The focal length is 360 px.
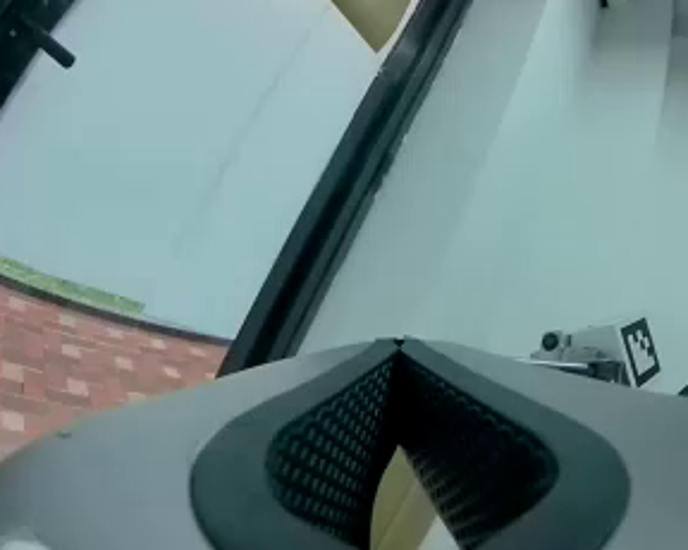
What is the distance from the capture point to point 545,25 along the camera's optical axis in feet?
2.435

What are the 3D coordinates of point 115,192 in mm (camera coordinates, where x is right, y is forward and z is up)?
(-433, 623, 134)

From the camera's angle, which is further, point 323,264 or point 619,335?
point 323,264

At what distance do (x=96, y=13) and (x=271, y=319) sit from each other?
0.750 m

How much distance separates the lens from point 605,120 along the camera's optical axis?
3.283ft

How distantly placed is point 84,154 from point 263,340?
579 mm

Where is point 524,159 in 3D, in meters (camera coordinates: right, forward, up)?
(0.495, 0.874, 0.303)

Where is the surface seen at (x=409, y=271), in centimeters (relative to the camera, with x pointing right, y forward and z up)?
(14.8, 82.0, 0.6)

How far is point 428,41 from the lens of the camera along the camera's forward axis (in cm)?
89.4

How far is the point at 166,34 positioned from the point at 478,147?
2.342ft

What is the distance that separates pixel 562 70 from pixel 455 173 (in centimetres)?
59.9

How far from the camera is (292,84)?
74.2cm

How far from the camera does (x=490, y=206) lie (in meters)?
0.824

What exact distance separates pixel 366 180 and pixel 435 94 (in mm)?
315

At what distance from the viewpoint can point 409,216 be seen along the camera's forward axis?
849mm

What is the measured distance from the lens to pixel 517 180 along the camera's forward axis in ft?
2.892

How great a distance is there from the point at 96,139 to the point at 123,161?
2.45 inches

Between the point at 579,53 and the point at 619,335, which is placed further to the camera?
the point at 579,53

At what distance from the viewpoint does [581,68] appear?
1.007m

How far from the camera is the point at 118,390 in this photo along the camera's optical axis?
182.3 cm
